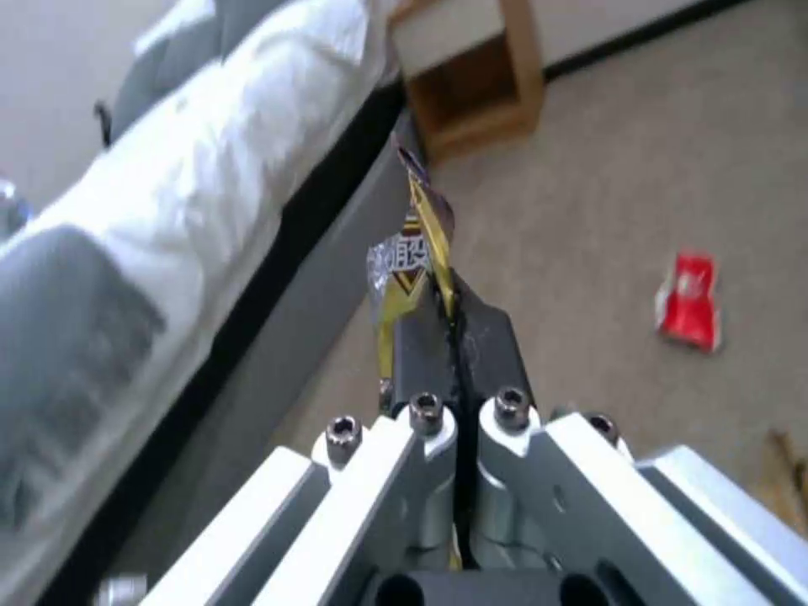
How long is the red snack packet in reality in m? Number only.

0.145

